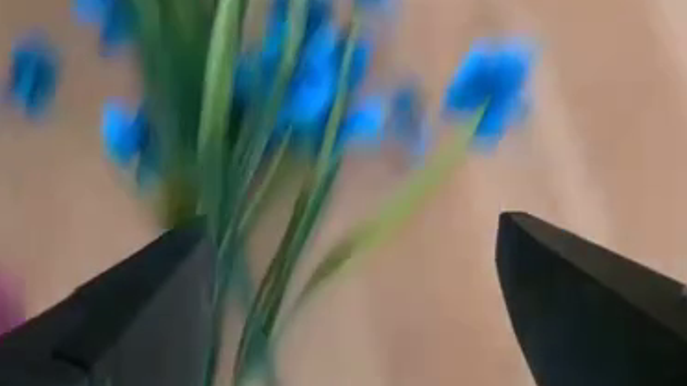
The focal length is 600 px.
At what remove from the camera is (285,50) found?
0.260m

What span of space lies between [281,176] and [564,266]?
0.577 ft

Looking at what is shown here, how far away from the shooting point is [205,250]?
0.101 meters

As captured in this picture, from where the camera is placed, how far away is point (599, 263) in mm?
87

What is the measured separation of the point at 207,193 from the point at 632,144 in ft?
0.569

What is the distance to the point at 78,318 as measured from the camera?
6.6cm

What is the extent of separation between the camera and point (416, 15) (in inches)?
10.50

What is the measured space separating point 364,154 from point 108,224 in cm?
11.4

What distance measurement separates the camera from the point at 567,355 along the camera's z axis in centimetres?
8.7

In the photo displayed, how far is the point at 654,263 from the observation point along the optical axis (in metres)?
0.239

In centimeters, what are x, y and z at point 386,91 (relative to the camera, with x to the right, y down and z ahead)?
(1.8, -4.4, 25.9)

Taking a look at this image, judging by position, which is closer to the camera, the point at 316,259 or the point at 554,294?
the point at 554,294

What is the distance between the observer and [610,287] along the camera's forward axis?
78mm

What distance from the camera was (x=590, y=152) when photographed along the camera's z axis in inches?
9.82

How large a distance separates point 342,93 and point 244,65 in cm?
4.5

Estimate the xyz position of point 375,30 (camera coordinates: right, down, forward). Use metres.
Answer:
(0.014, -0.073, 0.266)

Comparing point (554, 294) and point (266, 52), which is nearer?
point (554, 294)

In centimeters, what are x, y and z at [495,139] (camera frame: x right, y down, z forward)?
(6.2, -2.3, 25.2)

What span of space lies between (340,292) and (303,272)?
0.017 metres

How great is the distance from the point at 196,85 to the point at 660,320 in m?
0.212
